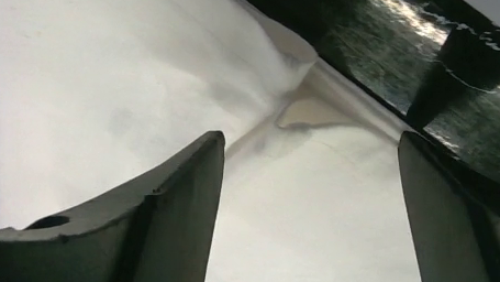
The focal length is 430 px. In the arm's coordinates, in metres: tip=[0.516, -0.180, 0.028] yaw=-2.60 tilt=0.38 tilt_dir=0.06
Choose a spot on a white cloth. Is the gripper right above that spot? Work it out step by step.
White cloth: at (121, 54)
Spot straight below the gripper: (317, 127)
Offset right in the image ~ -0.081 m
Offset up in the image ~ 0.015 m
Image right, in the arm's axes = (cos(yaw), sin(yaw)) = (cos(-2.60), sin(-2.60)) = (-0.857, -0.516)
Image up, in the arm's axes = (-sin(yaw), cos(yaw)) = (0.516, -0.857)
Move = offset right * image right + offset up * image up = -0.081 * (-0.857, -0.516) + 0.015 * (0.516, -0.857) = (0.077, 0.029) m
New position = tip + move = (0.516, -0.180) + (0.077, 0.029) = (0.593, -0.151) m
Distance to move = sqrt(0.077**2 + 0.029**2) = 0.082 m
Lined up (within 0.02 m)? 0.082 >= 0.02, so no
